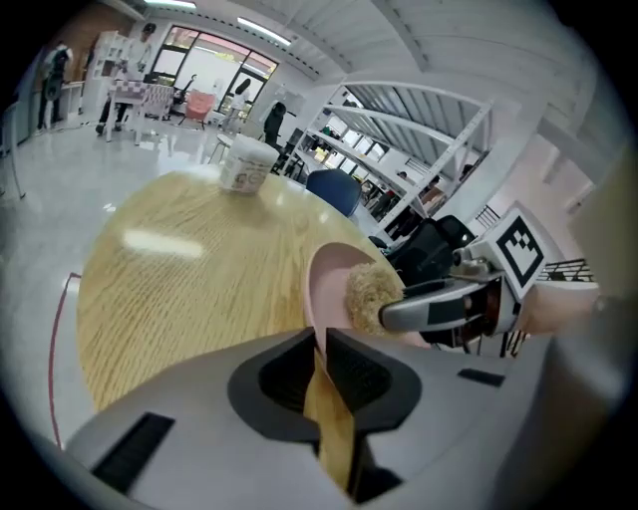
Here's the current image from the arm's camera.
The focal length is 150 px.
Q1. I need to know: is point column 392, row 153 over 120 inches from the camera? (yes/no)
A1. yes

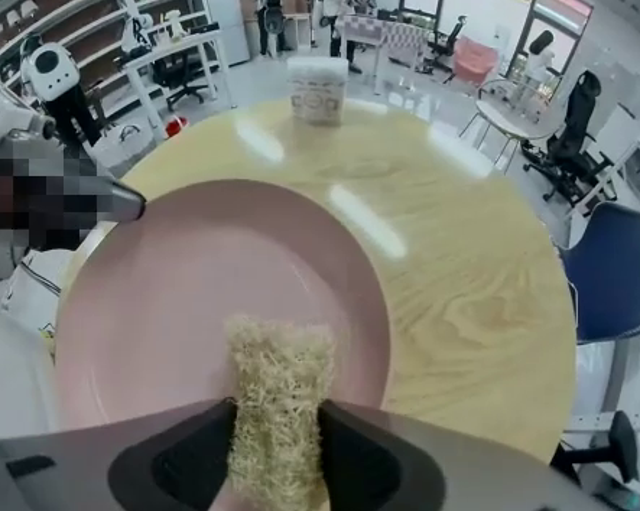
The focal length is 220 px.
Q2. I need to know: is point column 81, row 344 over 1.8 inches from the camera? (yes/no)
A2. yes

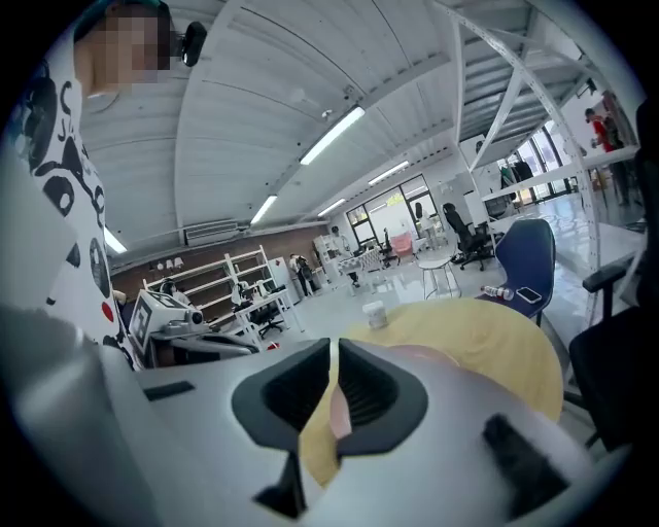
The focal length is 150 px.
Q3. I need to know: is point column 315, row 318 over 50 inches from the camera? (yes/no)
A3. yes

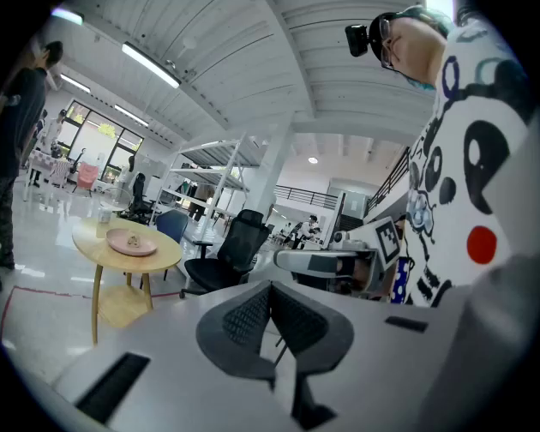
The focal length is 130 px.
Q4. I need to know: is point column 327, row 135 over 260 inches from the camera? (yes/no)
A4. no

